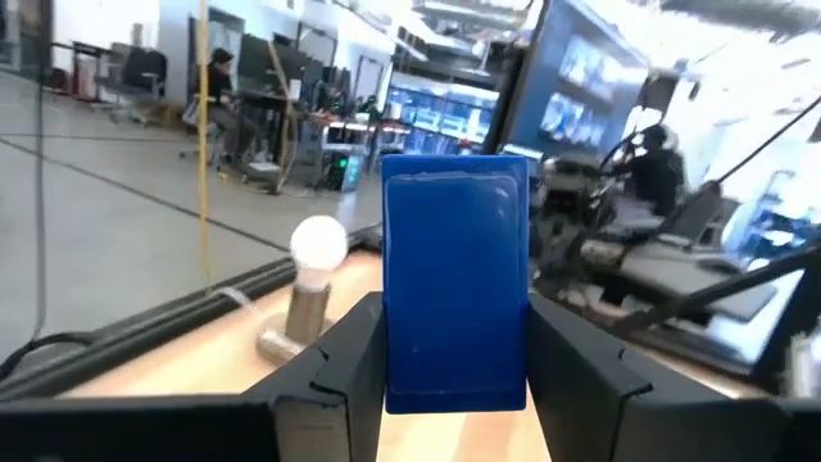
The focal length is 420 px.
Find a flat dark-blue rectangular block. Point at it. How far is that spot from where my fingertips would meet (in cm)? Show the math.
Where the fingertips would meet: pixel (452, 307), depth ≈ 11.0 cm
Flat dark-blue rectangular block: pixel (457, 279), depth ≈ 9.7 cm
Ahead = object depth - fingertip depth = 9.7 - 11.0 = -1.3 cm
Right of the fingertips ≈ 0.0 cm
Down from the fingertips ≈ -0.9 cm
Total distance = √(ahead² + right² + down²) = √((-1.3)² + 0.0² + (-0.9)²) = 1.6 cm
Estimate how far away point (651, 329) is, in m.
0.773
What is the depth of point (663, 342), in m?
0.726
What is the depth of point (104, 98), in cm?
495.8
